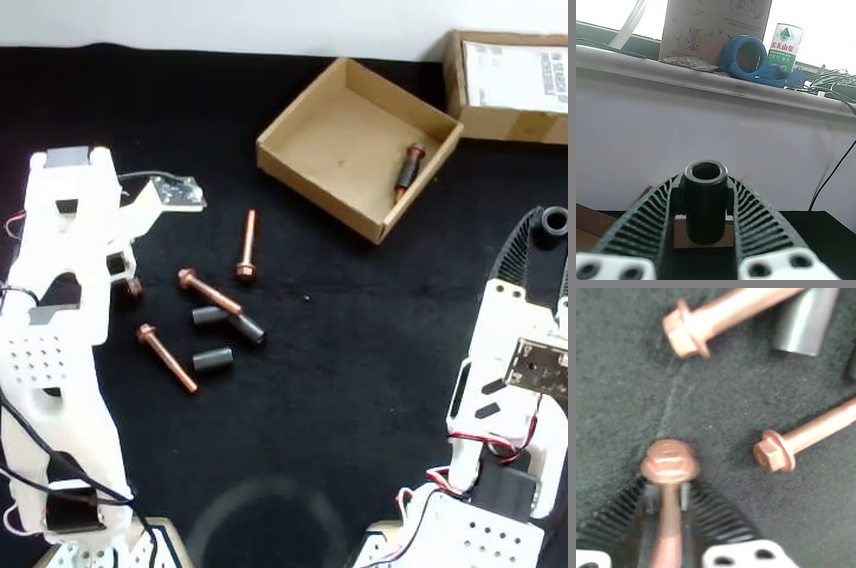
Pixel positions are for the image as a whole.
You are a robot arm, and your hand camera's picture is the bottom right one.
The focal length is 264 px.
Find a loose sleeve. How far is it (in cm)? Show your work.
Pixel: (805, 317)
Edge pixels: (780, 310), (827, 325)
Size in the image = sqrt((827 - 780)**2 + (325 - 310)**2) = 49 px
True size ~ 1.8 cm
Distance = focal length * true size / size in the image = 264 * 1.8 / 49 = 9.7 cm
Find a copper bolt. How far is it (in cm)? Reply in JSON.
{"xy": [669, 462], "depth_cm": 10.4}
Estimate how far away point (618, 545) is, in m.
0.079
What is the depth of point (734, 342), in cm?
10.2
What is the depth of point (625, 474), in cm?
11.9
